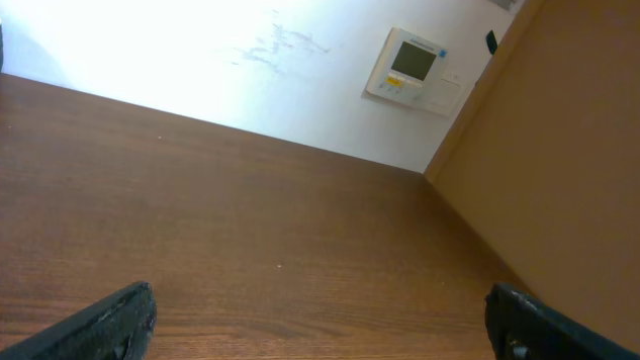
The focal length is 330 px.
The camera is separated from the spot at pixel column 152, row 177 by 0.40m.
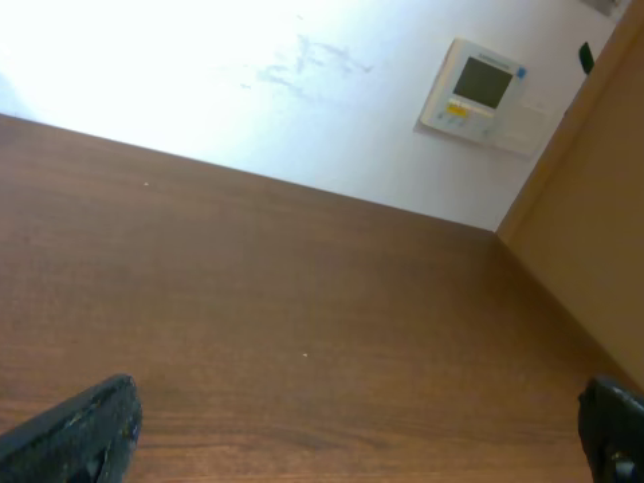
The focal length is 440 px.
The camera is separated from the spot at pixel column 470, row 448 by 0.33m.
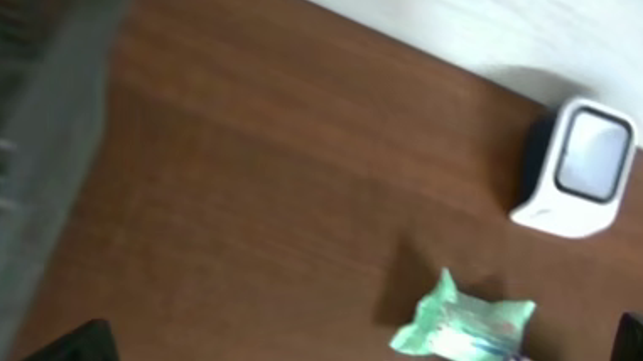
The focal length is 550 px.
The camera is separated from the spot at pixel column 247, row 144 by 0.50m.
